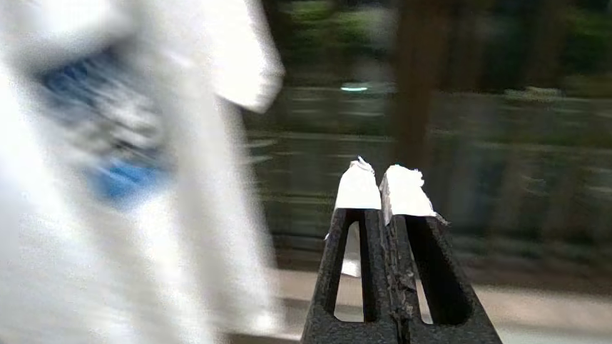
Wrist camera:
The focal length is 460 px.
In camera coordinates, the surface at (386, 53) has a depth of 869 mm.
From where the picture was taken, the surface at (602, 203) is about 954 mm away.
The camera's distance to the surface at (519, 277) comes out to 1068 mm.
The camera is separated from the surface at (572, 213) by 983 mm.
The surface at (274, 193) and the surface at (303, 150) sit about 156 mm from each other.
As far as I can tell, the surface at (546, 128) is 884 mm from the camera.
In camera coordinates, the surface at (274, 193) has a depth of 1144 mm.
